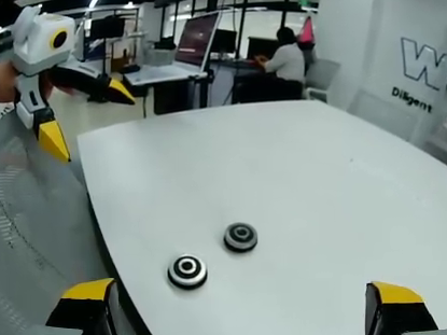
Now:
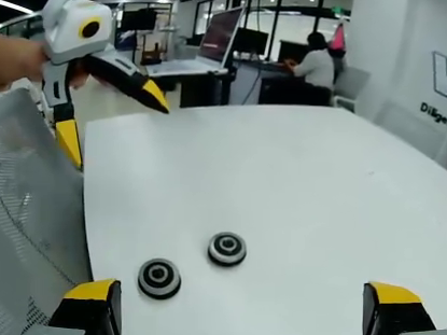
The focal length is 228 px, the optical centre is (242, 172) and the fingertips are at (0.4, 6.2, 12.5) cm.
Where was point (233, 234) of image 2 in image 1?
[244, 224]
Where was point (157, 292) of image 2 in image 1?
[187, 283]
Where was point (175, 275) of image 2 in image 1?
[202, 266]
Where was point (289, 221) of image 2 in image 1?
[288, 209]
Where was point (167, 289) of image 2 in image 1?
[196, 279]
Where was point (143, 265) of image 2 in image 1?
[172, 259]
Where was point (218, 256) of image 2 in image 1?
[234, 244]
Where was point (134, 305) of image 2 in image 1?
[165, 297]
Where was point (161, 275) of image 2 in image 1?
[189, 267]
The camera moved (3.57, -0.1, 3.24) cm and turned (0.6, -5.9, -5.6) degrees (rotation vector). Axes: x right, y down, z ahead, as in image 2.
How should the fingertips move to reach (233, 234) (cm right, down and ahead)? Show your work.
In image 1: (244, 224)
Lens distortion: small
With the camera's turn undone = (244, 224) rotated by (-0.6, 5.9, 5.6) degrees = (262, 228)
Shift in x = 262 - 233 = 29 px
Pixels from centre = 262 - 242 = 20 px
Depth = (focal length * move right - pixels from centre * move ahead) / shift = (228 * 3.57 - 20 * 3.24) / 29 = (813.96 - 64.8) / 29 = 749.16 / 29 = 25.8 cm
Right of the camera = (x - centre x) * depth / focal length = (233 - 242) * 25.8 / 228 = -1.0 cm
Down from the camera = (y - centre y) * depth / focal length = (234 - 172) * 25.8 / 228 = 7.0 cm
From the fingertips = (right, down, depth) - fingertips = (-1.0, 7.0, 25.8) - (0.4, 6.2, 12.5) = (-1.4, 0.8, 13.3) cm
Between the fingers? no
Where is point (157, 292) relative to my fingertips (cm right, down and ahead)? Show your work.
In image 1: (187, 283)
Lens distortion: too large to triangulate
Estimated depth: about 18.4 cm
Right of the camera: about -8.0 cm
Down from the camera: about 11.3 cm
From the fingertips = (right, down, depth) - fingertips = (-8.0, 11.3, 18.4) - (0.4, 6.2, 12.5) = (-8.4, 5.1, 5.9) cm
Between the fingers? no
